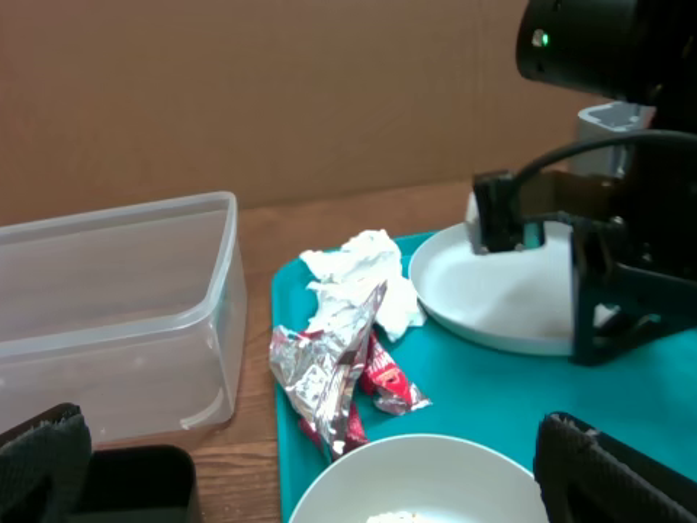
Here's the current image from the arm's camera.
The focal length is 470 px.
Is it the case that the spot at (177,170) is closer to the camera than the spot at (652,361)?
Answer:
no
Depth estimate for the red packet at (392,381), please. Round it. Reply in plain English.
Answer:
Approximately 30 cm.
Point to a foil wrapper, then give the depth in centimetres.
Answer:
(320,369), 28 cm
